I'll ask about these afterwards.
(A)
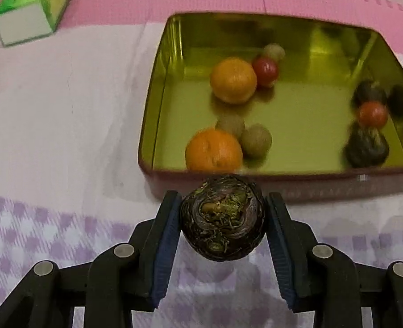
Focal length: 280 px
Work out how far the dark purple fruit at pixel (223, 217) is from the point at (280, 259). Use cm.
2.8
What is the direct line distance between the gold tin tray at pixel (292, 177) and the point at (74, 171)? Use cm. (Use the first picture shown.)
17.3
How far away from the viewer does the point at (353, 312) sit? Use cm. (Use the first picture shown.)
5.2
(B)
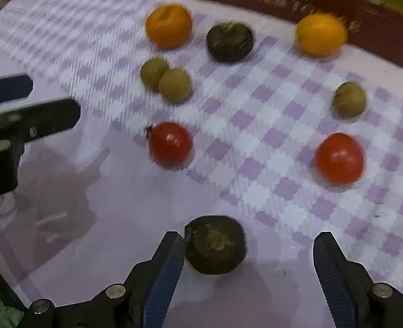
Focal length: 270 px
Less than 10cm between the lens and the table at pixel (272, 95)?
No.
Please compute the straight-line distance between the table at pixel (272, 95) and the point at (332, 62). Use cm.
6.0
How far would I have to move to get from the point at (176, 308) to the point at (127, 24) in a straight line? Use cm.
25.4
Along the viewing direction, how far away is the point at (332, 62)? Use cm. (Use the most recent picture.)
18.9
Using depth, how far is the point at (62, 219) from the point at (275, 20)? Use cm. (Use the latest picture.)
23.9
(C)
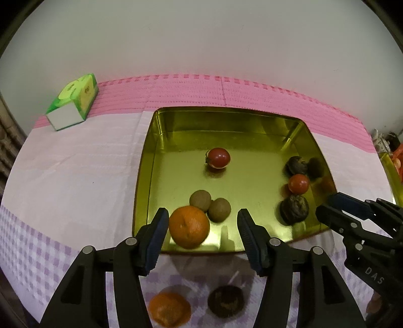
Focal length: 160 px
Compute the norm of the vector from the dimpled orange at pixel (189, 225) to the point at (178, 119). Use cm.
14.8
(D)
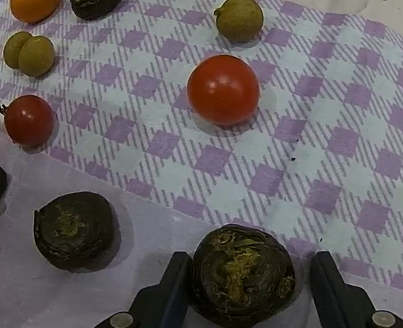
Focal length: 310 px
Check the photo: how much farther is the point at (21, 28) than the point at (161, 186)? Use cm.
6.1
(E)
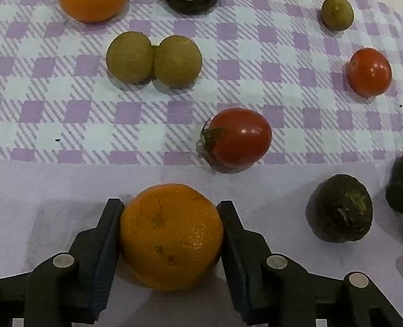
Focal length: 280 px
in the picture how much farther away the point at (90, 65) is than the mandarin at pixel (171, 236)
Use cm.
4.3
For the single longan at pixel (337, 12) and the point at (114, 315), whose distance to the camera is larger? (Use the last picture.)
single longan at pixel (337, 12)
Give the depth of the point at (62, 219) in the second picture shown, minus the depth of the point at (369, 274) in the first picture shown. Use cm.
11.1
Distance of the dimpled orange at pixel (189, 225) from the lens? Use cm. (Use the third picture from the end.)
13.3
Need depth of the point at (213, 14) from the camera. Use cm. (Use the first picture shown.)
24.2
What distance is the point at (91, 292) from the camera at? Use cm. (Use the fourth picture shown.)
12.9
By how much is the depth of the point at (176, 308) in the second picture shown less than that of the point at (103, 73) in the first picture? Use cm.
12.6
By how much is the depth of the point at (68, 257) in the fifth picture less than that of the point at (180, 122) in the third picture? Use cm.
14.2
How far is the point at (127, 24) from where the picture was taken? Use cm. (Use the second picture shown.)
24.8
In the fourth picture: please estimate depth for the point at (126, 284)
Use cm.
12.8
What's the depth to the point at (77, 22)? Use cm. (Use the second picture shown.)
28.1
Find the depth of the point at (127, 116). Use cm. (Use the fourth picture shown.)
15.6
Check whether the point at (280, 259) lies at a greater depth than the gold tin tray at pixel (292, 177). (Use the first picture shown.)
No.
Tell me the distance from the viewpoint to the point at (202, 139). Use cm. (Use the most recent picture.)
13.8
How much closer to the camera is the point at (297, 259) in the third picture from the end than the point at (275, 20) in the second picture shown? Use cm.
15.5
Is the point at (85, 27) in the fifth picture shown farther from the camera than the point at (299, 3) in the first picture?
No.
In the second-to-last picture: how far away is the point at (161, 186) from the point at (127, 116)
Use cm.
4.2
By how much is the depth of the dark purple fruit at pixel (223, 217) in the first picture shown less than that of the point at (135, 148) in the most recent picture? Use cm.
2.8
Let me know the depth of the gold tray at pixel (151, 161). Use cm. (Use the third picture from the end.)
19.1
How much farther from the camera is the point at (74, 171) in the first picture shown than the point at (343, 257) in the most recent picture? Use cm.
7.7
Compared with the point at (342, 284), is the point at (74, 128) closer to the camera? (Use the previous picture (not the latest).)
No.
